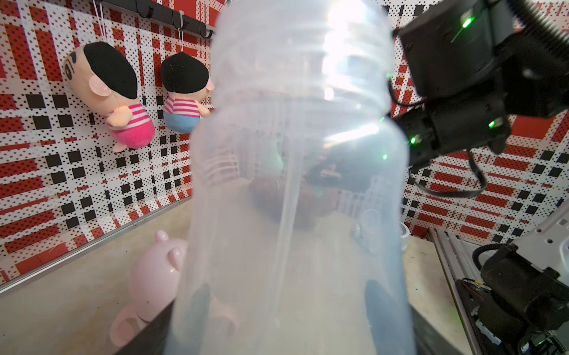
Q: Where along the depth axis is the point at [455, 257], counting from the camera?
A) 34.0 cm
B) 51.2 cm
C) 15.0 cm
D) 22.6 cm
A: B
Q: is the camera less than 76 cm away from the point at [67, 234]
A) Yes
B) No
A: A
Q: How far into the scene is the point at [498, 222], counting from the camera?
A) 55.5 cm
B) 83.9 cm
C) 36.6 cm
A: A
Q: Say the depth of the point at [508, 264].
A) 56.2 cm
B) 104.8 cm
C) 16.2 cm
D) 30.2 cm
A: D
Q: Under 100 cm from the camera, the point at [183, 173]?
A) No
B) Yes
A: B
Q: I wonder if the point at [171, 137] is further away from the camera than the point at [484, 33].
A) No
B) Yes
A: B
